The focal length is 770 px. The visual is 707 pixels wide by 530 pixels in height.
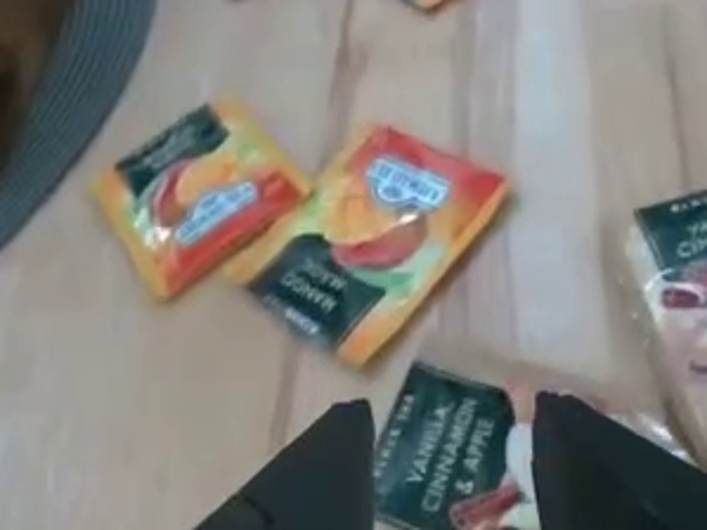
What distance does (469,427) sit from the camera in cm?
18.1

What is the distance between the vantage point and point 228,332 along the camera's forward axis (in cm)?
24.2

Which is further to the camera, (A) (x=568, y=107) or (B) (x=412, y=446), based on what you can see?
(A) (x=568, y=107)

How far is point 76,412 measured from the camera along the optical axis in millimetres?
244

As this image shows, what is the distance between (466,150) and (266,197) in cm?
7.0

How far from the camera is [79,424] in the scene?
0.241 meters

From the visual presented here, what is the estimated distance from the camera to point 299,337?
0.232m

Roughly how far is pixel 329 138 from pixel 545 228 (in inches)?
3.56

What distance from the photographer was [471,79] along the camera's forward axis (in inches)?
10.63

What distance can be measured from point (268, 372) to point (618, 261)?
10.5cm

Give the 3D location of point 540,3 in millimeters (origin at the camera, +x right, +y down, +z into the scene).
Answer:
(69, -96, 280)

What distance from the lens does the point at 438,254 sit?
8.98 inches

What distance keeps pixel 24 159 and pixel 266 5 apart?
123 millimetres

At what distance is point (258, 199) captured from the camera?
26.6 cm

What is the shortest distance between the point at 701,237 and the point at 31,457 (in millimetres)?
208

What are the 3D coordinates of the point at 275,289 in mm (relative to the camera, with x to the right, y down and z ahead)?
(-24, 8, 242)

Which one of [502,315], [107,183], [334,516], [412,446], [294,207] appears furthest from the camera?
[107,183]

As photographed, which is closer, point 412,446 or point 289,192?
point 412,446

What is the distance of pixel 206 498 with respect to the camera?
0.211 metres

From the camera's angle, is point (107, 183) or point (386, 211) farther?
point (107, 183)

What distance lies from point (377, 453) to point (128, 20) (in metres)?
0.269

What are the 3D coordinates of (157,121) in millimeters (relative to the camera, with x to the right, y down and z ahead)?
(-80, -58, 316)

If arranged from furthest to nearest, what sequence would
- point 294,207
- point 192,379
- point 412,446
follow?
point 294,207 → point 192,379 → point 412,446
